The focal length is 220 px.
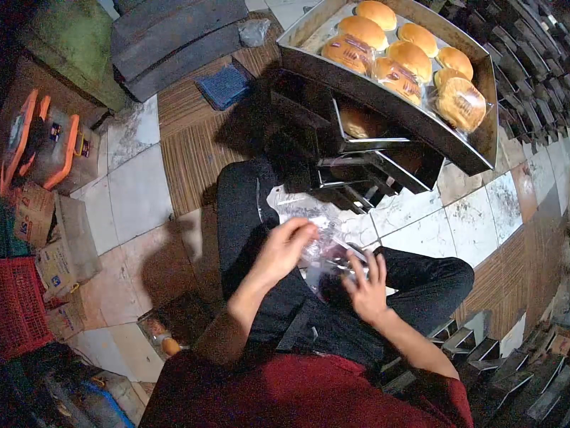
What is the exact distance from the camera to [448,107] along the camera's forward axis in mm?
290

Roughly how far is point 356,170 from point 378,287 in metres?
0.380

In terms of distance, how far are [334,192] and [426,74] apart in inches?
23.25

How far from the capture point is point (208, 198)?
0.879m

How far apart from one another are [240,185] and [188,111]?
18.95 inches

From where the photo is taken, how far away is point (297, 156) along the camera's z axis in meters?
0.879

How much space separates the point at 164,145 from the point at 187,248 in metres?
0.503

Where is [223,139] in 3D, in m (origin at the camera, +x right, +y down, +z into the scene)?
(-0.268, -0.319, 0.883)

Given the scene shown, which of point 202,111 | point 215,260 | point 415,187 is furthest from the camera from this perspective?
point 202,111

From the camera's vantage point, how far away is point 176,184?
88.1cm

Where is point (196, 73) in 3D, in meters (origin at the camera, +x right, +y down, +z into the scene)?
(-0.487, -0.741, 0.920)

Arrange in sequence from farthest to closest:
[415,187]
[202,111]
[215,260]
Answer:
[202,111]
[215,260]
[415,187]

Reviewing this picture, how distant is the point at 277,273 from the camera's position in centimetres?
30.3

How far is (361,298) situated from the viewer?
37.2cm

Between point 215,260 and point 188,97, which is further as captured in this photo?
point 188,97

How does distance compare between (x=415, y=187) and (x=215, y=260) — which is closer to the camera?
(x=415, y=187)

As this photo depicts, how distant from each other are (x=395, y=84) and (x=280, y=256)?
323 millimetres

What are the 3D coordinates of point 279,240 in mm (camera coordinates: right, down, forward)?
(-9, 38, 310)

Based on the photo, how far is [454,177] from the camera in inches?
33.29

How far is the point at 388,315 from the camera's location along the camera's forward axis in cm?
36.2

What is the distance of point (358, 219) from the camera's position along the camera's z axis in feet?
2.857

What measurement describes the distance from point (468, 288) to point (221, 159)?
98.1cm
